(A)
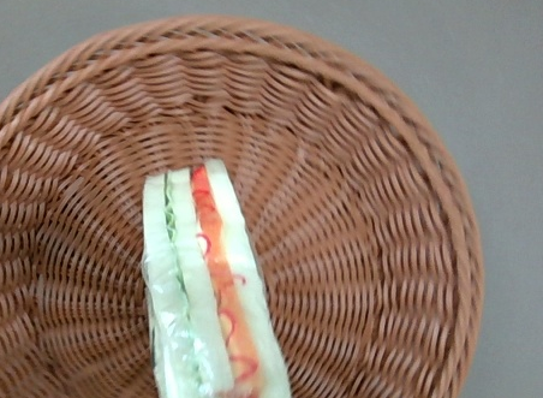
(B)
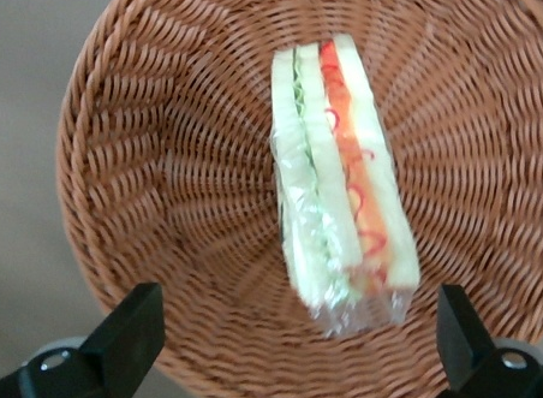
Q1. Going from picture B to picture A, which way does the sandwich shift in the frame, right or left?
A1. left

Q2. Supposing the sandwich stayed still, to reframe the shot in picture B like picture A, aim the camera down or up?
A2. up

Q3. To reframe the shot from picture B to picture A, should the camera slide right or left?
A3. right

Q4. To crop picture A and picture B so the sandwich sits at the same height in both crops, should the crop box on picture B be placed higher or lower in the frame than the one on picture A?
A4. higher

